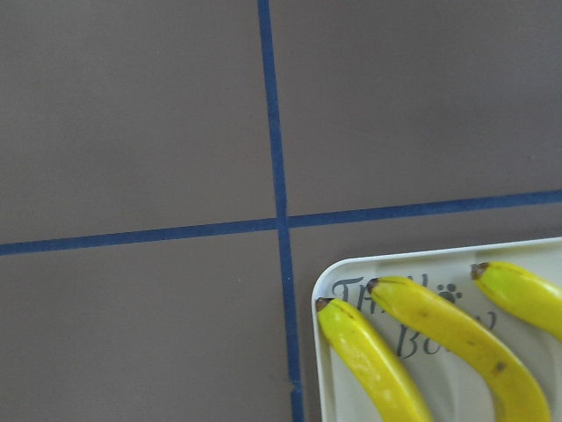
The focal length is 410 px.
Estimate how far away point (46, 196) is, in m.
0.36
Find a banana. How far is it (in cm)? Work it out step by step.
Position in the image: (371, 360)
Opposite edges: (354, 374), (390, 349)
Span in pixels = sqrt((390 - 354)^2 + (374 - 349)^2) = 44 px
Physical span: about 3.4 cm
Distance = focal length * physical span / span in pixels = 410 * 3.4 / 44 = 31.7 cm
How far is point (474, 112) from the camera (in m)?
0.34
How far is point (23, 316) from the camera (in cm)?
36.0
